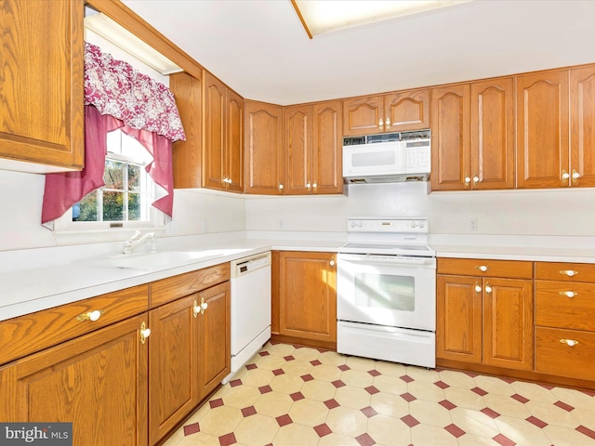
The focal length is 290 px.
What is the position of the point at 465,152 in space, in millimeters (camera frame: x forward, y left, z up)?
(2387, -1371, 573)

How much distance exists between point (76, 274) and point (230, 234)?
1771mm

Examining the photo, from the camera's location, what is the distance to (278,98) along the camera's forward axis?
2.72m

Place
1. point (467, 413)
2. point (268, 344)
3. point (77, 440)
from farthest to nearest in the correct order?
point (268, 344)
point (467, 413)
point (77, 440)

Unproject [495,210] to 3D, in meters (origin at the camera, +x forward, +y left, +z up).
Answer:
(2.56, -1.73, 0.11)

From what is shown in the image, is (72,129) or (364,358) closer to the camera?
(72,129)

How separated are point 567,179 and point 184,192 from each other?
2.94 meters

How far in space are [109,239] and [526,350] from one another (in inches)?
113

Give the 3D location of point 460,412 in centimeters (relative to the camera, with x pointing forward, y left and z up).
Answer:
(175, -98, -114)

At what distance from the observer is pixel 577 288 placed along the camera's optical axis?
6.32 ft

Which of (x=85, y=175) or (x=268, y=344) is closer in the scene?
(x=85, y=175)

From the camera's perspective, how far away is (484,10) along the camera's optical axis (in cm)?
153

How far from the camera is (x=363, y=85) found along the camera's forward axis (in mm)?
2420

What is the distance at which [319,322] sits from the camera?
8.38 ft

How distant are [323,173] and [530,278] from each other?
5.80 ft

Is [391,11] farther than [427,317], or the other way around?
[427,317]

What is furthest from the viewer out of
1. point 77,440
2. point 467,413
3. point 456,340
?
point 456,340

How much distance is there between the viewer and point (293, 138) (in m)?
2.86

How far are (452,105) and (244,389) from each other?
8.85 feet

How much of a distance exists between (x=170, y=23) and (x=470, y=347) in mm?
2893

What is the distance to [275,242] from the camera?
276 centimetres

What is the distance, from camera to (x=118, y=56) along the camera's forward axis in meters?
1.83

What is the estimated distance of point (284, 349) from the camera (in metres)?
2.58
